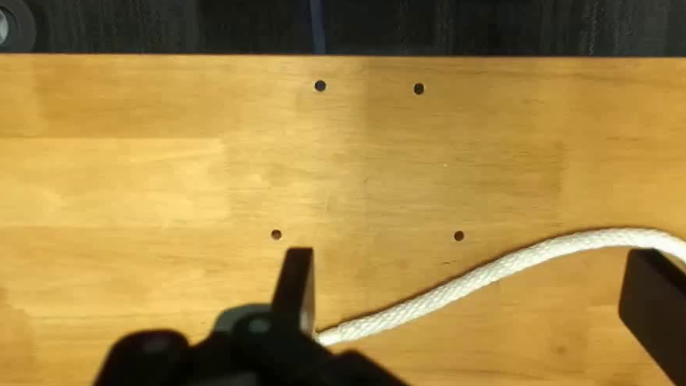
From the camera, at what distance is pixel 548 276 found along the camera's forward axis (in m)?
0.507

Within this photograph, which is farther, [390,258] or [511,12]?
[511,12]

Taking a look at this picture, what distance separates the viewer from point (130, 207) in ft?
1.649

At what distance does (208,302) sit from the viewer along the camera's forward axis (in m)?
0.522

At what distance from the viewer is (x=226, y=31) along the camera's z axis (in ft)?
4.184

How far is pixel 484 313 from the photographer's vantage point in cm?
51.7

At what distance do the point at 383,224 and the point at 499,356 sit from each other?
169mm

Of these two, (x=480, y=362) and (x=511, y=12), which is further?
(x=511, y=12)

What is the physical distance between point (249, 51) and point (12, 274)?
85.7 cm

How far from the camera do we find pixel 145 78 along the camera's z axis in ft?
1.563

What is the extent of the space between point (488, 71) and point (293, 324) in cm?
39.2

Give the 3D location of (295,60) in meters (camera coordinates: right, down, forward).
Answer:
(-0.038, -0.107, 0.470)

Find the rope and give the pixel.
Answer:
(511,262)

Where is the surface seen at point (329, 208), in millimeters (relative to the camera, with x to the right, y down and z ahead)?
(-11, 13, 497)

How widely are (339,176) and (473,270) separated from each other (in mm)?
147

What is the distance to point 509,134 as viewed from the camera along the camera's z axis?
0.478 meters

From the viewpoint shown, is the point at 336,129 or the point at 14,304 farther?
the point at 14,304

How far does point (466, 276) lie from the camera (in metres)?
0.506
